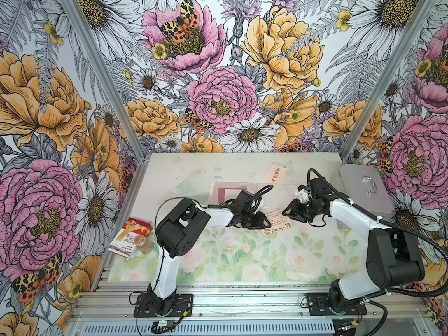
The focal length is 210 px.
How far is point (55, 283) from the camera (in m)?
0.68
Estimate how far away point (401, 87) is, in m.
0.86
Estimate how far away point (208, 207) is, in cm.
62.0
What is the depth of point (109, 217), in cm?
96.9
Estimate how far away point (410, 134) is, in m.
0.81
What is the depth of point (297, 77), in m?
0.94
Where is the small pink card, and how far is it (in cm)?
(275, 174), 115.5 cm
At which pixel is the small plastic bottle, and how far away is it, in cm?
(142, 245), 80.8 cm
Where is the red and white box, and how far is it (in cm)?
(123, 244), 85.5 cm
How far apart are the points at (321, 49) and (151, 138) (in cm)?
93.5
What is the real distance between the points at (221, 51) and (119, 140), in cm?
64.4
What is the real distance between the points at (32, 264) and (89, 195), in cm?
29.0
